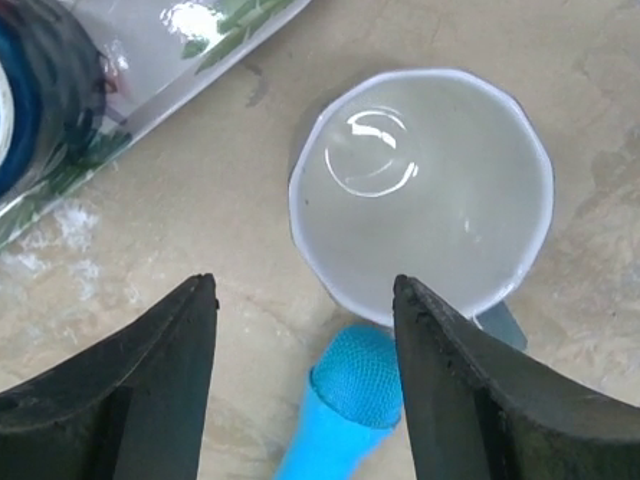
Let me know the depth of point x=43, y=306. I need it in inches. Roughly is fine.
12 inches or so.

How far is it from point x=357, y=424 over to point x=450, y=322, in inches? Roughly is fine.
My estimate is 7 inches.

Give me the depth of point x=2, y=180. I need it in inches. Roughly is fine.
Somewhere near 8 inches.

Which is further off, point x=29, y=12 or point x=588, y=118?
That would be point x=588, y=118.

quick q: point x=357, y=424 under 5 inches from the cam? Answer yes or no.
no

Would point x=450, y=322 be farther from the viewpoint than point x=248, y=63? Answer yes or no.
no

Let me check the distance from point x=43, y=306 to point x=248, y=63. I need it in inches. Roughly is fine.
approx 6 inches

